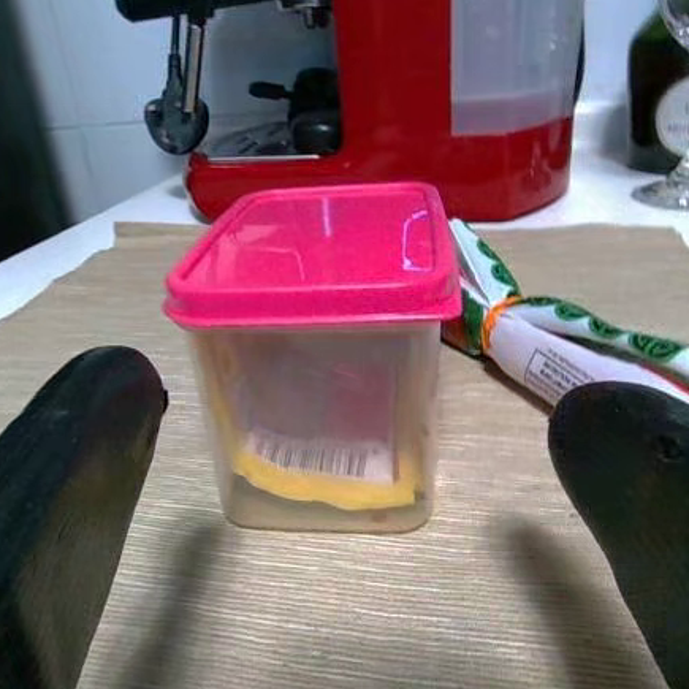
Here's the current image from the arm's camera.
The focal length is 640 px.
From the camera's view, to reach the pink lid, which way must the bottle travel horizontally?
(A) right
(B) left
(B)
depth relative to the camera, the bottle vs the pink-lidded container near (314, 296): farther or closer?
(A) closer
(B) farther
(B)
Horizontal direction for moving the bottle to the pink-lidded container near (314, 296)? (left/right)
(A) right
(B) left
(B)
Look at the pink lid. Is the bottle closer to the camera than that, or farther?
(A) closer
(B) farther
(B)
